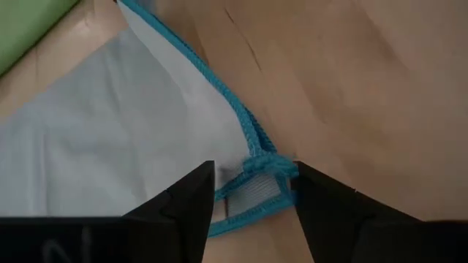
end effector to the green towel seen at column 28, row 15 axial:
196 millimetres
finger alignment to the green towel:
245 millimetres to the left, then 91 millimetres up
